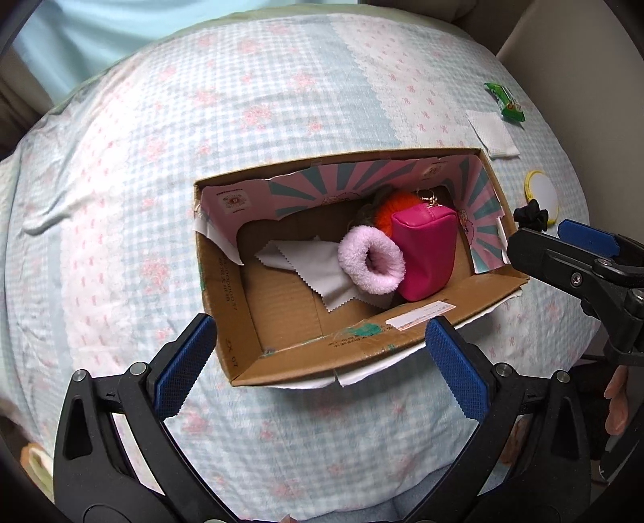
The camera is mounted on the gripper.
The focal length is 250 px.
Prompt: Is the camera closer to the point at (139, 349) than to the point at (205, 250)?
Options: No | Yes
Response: No

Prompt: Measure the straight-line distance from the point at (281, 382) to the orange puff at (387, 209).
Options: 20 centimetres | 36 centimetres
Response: 20 centimetres

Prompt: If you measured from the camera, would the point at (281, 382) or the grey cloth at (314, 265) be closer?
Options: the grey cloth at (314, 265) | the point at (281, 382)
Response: the point at (281, 382)

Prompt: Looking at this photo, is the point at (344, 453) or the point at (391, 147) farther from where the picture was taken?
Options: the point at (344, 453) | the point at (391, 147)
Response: the point at (391, 147)

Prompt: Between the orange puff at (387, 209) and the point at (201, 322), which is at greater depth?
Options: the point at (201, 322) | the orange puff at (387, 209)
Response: the orange puff at (387, 209)

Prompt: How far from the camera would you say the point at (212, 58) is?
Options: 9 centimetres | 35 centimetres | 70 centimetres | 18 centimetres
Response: 35 centimetres

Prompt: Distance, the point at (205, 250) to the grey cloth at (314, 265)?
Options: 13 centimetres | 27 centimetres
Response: 13 centimetres

